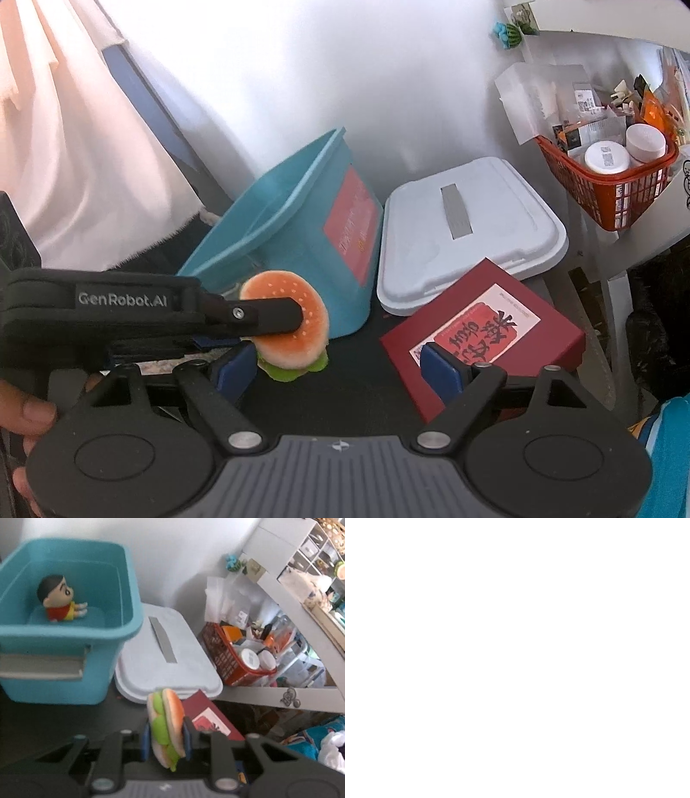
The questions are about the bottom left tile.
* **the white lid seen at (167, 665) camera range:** 36.2 cm
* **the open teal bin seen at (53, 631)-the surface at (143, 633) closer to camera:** the open teal bin seen at (53, 631)
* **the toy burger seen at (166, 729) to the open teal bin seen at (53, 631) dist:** 11.8 cm
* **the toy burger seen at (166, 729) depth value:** 12.7 cm
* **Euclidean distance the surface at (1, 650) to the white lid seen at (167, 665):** 25.9 cm
